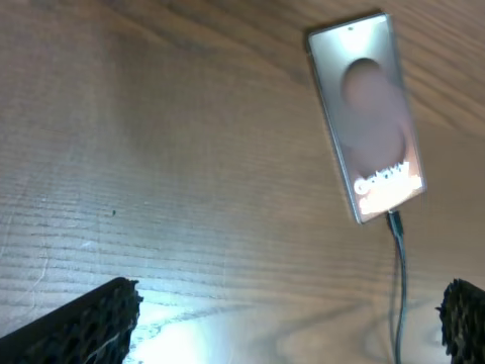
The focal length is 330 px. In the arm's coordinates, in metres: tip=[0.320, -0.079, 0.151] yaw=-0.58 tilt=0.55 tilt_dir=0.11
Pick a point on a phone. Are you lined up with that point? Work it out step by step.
Phone: pixel (352, 49)
Where the gripper would land: (198, 205)
Error right in the picture ≈ 0.116 m
Error up in the picture ≈ 0.118 m
Picture right, in the arm's axes = (cos(yaw), sin(yaw)) = (cos(-0.58), sin(-0.58)) = (0.836, -0.548)
Picture up, in the arm's axes = (-sin(yaw), cos(yaw)) = (0.548, 0.836)
Move = error right · picture right + error up · picture up = 0.116 · (0.836, -0.548) + 0.118 · (0.548, 0.836) = (0.162, 0.035) m
Goal = tip + move = (0.320, -0.079) + (0.162, 0.035) = (0.482, -0.044) m
Length of the move = √(0.162² + 0.035²) = 0.166 m
Lined up (within 0.02 m)? 0.166 ≥ 0.02, so no
